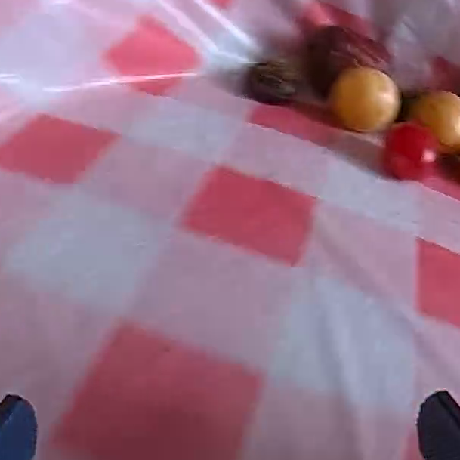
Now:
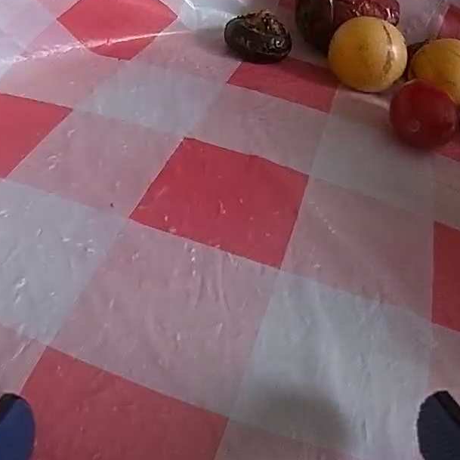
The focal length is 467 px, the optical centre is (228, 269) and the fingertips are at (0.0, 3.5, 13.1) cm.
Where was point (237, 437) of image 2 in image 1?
[262, 419]
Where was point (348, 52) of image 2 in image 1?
[348, 97]
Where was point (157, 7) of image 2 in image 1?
[185, 50]
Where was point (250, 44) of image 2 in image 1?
[264, 87]
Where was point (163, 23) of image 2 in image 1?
[190, 65]
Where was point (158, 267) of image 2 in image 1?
[198, 266]
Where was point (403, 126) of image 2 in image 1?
[395, 161]
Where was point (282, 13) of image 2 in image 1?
[292, 61]
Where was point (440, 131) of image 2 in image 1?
[426, 165]
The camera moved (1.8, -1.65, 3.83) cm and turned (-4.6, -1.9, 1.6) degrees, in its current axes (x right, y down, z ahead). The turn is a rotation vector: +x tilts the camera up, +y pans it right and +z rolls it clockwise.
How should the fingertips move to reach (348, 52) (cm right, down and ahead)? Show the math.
Same point in image 1: (348, 97)
Lens distortion: too large to triangulate
Depth by eye ≈ 22.7 cm
Right of the camera ≈ 6.5 cm
Down from the camera ≈ -11.7 cm
From the fingertips = (right, down, depth) − fingertips = (6.5, -11.7, 22.7) − (0.0, 3.5, 13.1) = (6.5, -15.2, 9.6) cm
Between the fingers? no
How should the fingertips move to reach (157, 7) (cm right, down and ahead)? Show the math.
Same point in image 1: (185, 50)
Lens distortion: too large to triangulate
Depth by eye ≈ 24.9 cm
Right of the camera ≈ -4.3 cm
Down from the camera ≈ -15.9 cm
From the fingertips = (right, down, depth) − fingertips = (-4.3, -15.9, 24.9) − (0.0, 3.5, 13.1) = (-4.3, -19.4, 11.8) cm
Between the fingers? no
